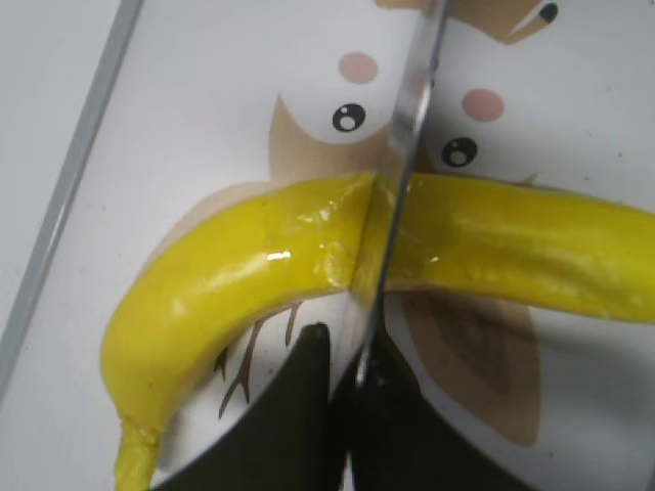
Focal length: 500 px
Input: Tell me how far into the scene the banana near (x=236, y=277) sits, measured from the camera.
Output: 12.2cm
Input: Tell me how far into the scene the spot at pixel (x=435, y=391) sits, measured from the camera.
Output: 14.3cm
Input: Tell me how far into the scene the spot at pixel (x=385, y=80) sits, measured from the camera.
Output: 14.4cm
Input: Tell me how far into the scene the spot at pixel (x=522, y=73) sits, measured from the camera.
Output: 14.0cm
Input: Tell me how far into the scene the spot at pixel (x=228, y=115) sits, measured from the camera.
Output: 14.8cm
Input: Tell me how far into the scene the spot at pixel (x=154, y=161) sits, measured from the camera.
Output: 15.1cm
